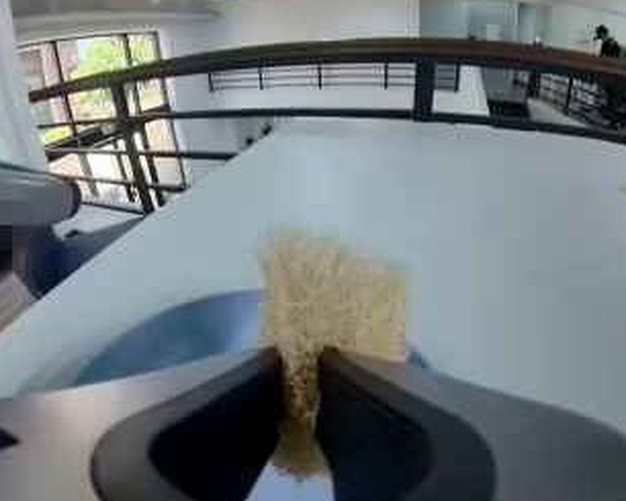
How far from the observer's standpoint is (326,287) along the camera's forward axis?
0.115 metres

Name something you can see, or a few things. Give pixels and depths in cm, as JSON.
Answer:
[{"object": "sponge", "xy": [332, 291], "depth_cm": 11.5}, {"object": "blue plate", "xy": [154, 336], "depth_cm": 22.1}]

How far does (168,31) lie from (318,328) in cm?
780.0

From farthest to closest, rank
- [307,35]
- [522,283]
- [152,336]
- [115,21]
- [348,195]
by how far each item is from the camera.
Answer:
[307,35], [115,21], [348,195], [522,283], [152,336]

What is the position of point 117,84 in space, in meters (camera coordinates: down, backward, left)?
(-0.742, -1.156, 0.915)

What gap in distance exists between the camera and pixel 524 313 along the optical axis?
0.264 metres

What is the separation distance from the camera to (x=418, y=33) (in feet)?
16.835

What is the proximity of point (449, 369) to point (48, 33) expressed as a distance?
249.13 inches

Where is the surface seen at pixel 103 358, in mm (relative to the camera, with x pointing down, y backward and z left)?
(81, -193, 146)

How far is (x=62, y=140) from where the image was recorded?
14.369ft

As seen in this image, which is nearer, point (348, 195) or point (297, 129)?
point (348, 195)

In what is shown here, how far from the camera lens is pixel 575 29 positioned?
362.9 centimetres

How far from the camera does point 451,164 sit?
559 millimetres

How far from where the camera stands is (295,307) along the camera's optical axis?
113 mm

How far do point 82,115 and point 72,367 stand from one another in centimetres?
715.0

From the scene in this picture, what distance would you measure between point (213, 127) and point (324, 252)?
7527 mm

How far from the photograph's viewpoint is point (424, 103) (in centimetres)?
84.0
